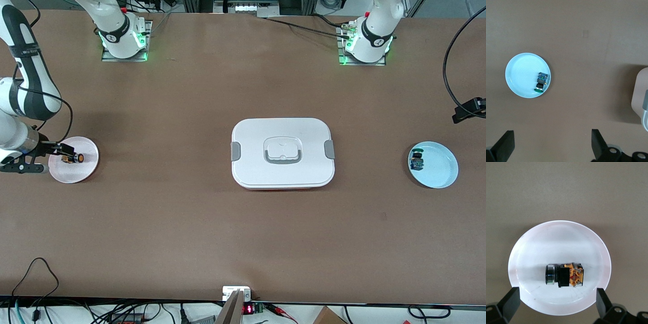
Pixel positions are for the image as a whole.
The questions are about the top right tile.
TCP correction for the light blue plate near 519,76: 16.6 centimetres left, 5.4 centimetres up
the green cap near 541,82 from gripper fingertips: 35.9 centimetres
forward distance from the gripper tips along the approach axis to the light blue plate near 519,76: 37.8 centimetres
